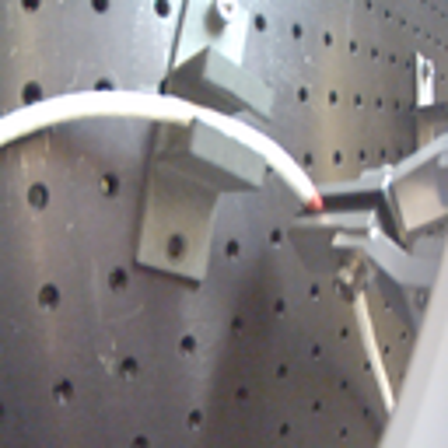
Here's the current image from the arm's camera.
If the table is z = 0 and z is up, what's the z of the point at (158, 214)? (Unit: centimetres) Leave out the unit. 0.0
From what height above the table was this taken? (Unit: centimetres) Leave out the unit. 11.7
